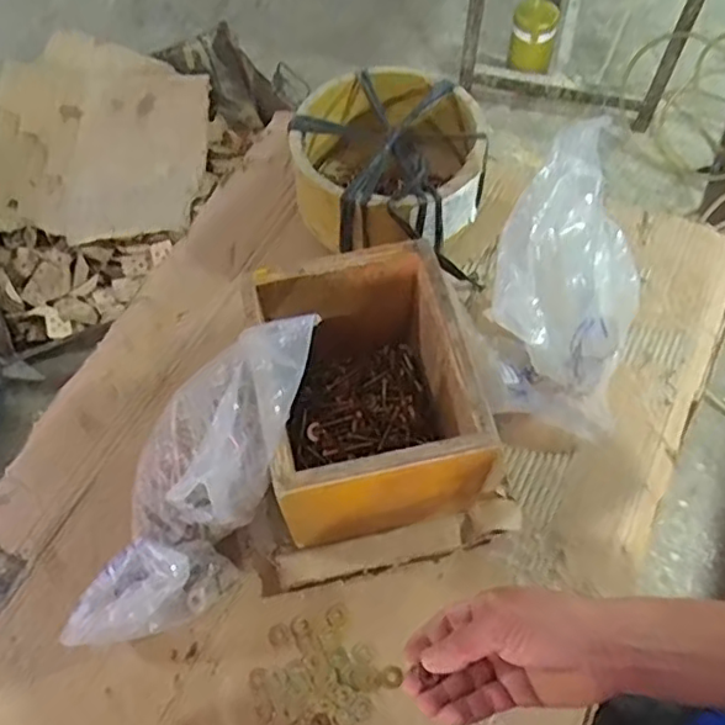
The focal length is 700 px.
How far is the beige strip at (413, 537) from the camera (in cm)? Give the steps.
Edges: (277, 577), (521, 511)
Physical size ~ 23.9 cm
Size in the image = sqrt((521 - 277)**2 + (577 - 511)**2) = 253 px
Depth = focal length * physical size / size in the image = 700 * 23.9 / 253 = 66.1 cm
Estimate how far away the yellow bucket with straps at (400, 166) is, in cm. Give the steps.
Edges: (446, 78), (448, 272)
Physical size ~ 22.3 cm
Size in the image = sqrt((448 - 446)**2 + (272 - 78)**2) = 194 px
Depth = focal length * physical size / size in the image = 700 * 22.3 / 194 = 80.5 cm
